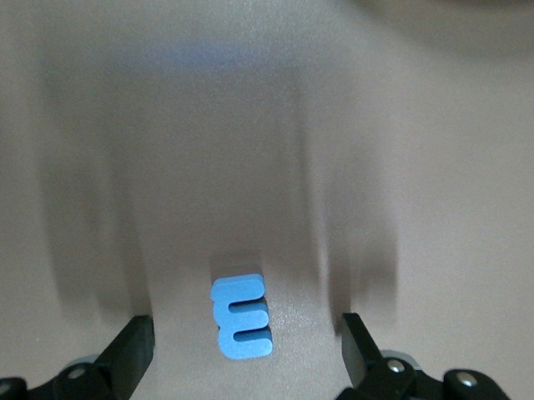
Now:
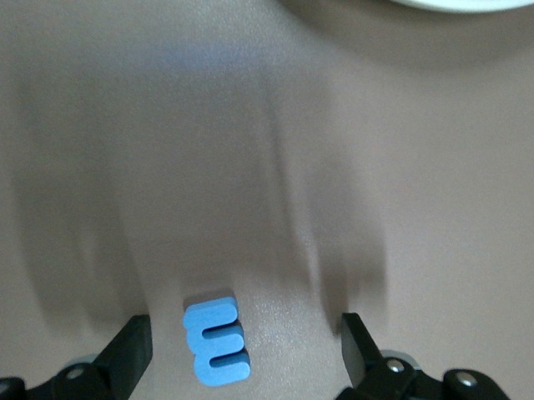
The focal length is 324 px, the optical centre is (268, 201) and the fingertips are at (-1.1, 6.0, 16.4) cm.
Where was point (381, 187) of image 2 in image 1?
[408, 182]
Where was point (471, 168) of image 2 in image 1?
[511, 164]
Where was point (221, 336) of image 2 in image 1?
[247, 311]
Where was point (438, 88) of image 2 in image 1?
[487, 77]
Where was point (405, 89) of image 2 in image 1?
[452, 77]
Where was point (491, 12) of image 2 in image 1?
out of view
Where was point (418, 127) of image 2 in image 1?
[459, 119]
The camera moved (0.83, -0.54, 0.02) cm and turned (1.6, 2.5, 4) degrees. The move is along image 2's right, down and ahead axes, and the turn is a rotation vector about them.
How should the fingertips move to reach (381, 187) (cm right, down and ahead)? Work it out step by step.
Same point in image 1: (408, 182)
Lens distortion: small
With the camera's turn undone = (408, 182) rotated by (-1.6, -2.5, -4) degrees = (390, 182)
Shift in x = 390 - 381 = 9 px, too small to triangulate
Depth by eye ≈ 14.9 cm
Right of the camera = (x - centre x) * depth / focal length = (381 - 268) * 14.9 / 324 = 5.2 cm
Down from the camera = (y - centre y) * depth / focal length = (187 - 201) * 14.9 / 324 = -0.6 cm
Offset = (right, down, depth) - fingertips = (5.2, -0.6, 14.9) - (-1.1, 6.0, 16.4) = (6.3, -6.6, -1.5) cm
Between the fingers? no
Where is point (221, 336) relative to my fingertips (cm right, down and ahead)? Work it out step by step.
Same point in image 1: (247, 311)
Lens distortion: small
With the camera's turn undone = (247, 311) rotated by (-1.6, -2.5, -4) degrees = (241, 323)
Shift in x = 241 - 221 = 20 px
Pixels from centre = 241 - 268 = -27 px
Depth = (focal length * move right - pixels from centre * move ahead) / shift = (324 * 0.83 - (-27) * 0.02) / 20 = (268.92 - (-0.54)) / 20 = 269.46 / 20 = 13.5 cm
Right of the camera = (x - centre x) * depth / focal length = (221 - 268) * 13.5 / 324 = -2.0 cm
Down from the camera = (y - centre y) * depth / focal length = (336 - 201) * 13.5 / 324 = 5.6 cm
Offset = (right, down, depth) - fingertips = (-2.0, 5.6, 13.5) - (-1.1, 6.0, 16.4) = (-0.9, -0.4, -2.9) cm
Between the fingers? maybe
